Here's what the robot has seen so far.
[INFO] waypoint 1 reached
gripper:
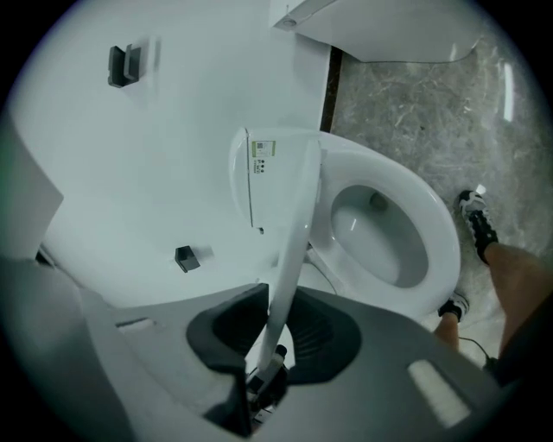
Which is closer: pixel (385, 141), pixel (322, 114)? Pixel (385, 141)
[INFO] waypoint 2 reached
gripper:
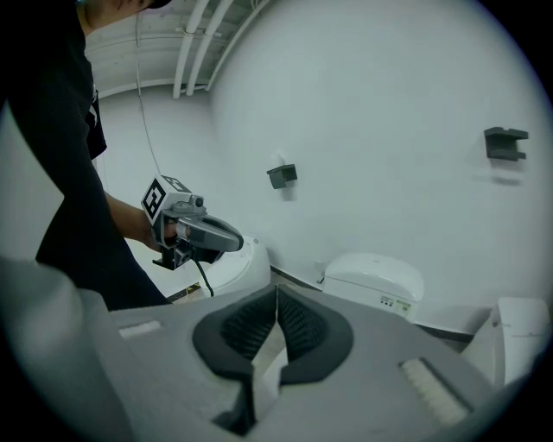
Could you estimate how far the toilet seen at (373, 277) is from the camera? About 14.5 in
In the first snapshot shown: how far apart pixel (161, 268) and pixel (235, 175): About 42.0 in
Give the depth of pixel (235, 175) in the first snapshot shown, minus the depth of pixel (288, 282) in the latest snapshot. -36.9 in
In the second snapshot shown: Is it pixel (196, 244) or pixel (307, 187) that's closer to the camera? Pixel (196, 244)
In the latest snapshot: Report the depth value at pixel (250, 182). About 51.4 in
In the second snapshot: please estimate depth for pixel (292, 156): About 32.5 in
